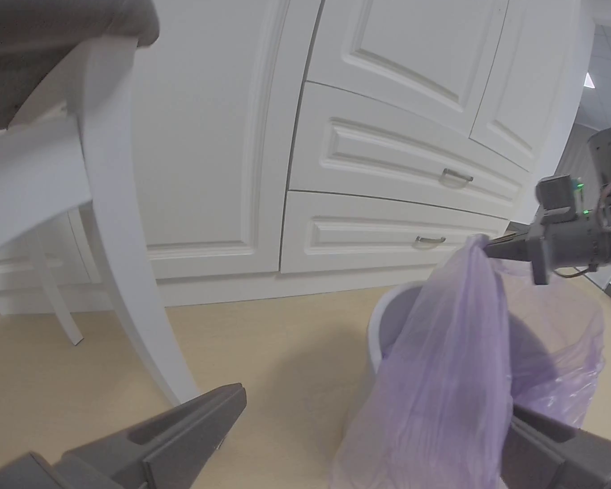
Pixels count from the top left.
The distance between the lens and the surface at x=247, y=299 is 526 millimeters.
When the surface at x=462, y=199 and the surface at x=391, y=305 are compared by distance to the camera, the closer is the surface at x=391, y=305.
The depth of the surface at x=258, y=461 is 241 millimeters.
